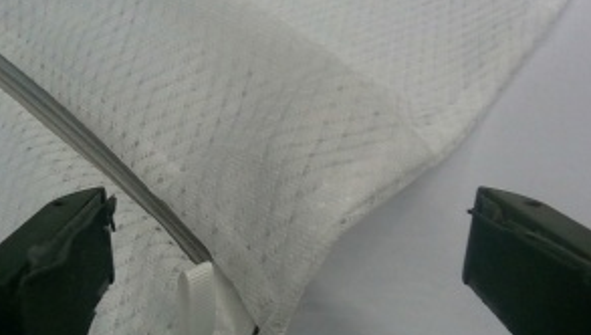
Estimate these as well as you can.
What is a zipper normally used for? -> It is used to open and close an item such as a bag or garment.
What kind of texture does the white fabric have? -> A mesh-like diamond pattern
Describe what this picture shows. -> A white mesh fabric item with a grey zipper and a small white loop lies on a plain pale surface, with two dark gripper fingers at the sides.
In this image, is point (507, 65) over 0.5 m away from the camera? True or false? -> False
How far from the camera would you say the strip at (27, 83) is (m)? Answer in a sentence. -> The camera is separated from the strip at (27, 83) by 0.165 m.
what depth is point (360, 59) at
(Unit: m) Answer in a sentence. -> The camera is separated from point (360, 59) by 0.204 m.
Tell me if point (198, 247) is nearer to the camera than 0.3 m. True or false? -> True
